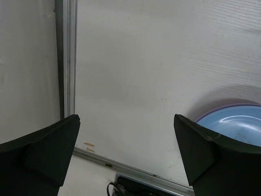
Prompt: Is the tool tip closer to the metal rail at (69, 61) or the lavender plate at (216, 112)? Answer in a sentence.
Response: Of the metal rail at (69, 61) and the lavender plate at (216, 112), the one the claw is nearest to is the lavender plate.

